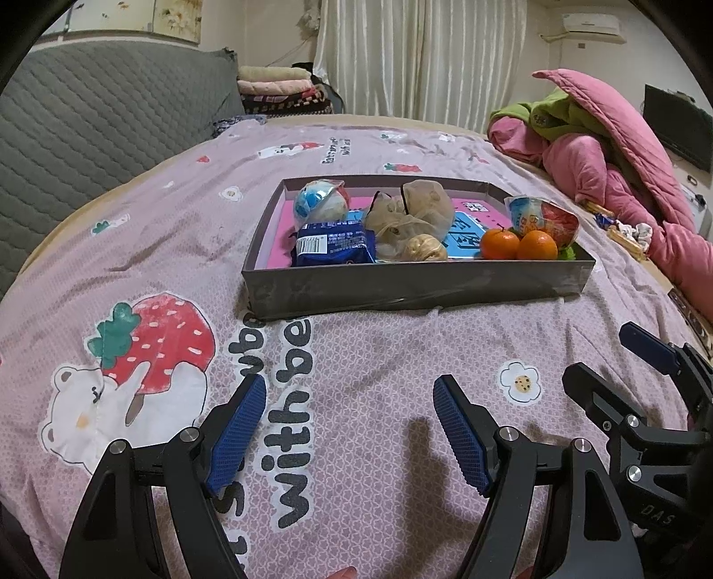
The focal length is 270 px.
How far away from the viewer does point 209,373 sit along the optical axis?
14.0 cm

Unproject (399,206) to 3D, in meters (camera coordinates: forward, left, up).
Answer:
(0.221, -0.040, 0.085)

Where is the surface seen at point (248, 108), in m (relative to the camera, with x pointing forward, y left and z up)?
(1.438, 0.712, 1.362)

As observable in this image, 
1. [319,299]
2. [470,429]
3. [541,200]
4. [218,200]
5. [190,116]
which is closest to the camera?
[470,429]

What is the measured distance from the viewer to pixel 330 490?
0.101 meters

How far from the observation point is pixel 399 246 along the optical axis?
21.8cm

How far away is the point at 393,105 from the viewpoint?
2.177 meters

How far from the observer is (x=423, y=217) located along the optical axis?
21.3 cm

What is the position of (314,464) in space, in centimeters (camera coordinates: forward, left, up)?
(11.0, 1.7, -7.2)

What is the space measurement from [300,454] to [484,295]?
6.47 inches

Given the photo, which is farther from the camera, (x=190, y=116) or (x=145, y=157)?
(x=190, y=116)

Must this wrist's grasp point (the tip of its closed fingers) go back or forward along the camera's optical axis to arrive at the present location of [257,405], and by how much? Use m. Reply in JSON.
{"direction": "back", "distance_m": 0.023}

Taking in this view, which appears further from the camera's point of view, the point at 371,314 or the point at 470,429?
the point at 371,314

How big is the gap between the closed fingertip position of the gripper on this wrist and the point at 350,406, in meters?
0.017

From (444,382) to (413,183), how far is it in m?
0.185

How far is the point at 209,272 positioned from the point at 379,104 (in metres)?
2.835

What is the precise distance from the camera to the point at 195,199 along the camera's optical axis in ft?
1.072

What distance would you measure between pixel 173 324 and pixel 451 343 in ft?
0.613

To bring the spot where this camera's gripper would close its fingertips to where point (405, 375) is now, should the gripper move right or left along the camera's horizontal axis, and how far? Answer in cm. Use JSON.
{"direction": "right", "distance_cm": 3.0}

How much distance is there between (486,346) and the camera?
16.5 cm

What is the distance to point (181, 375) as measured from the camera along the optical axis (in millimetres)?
135

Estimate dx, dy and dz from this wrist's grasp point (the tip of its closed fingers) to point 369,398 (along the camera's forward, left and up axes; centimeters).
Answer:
(0.8, -0.9, -1.4)

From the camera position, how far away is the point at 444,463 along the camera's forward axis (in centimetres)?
11.0

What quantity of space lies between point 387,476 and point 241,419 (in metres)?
0.069

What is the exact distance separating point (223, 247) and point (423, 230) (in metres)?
0.195

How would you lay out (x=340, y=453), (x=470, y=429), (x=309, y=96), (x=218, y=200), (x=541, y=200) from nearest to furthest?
(x=470, y=429) → (x=340, y=453) → (x=541, y=200) → (x=218, y=200) → (x=309, y=96)

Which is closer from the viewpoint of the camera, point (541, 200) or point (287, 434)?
point (287, 434)
